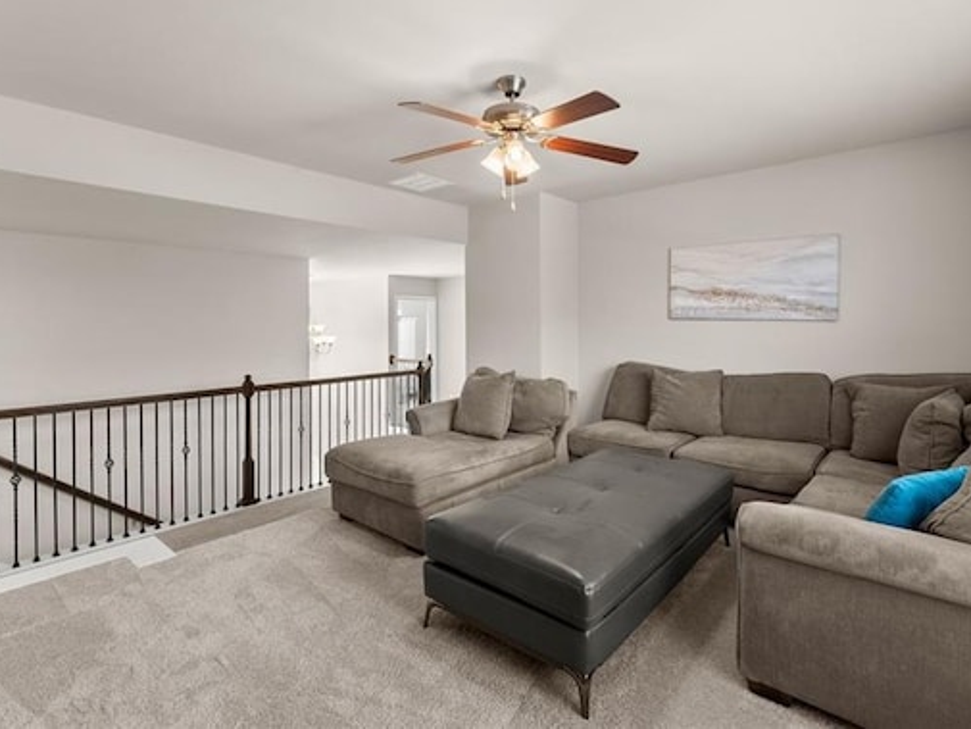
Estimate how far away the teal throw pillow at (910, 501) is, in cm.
169.2
